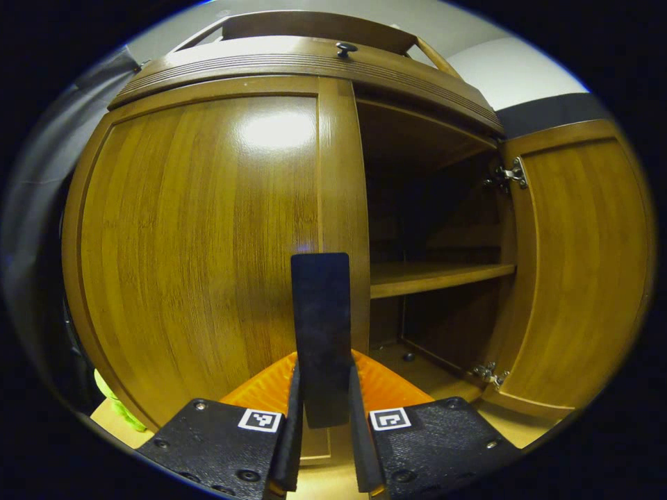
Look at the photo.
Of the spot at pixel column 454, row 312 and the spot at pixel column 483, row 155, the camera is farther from the spot at pixel column 454, row 312.
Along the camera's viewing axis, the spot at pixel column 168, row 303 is 4.5 inches out.
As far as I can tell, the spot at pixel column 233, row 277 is 5.0 inches from the camera.
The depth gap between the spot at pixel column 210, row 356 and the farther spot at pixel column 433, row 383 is 8.9 inches.
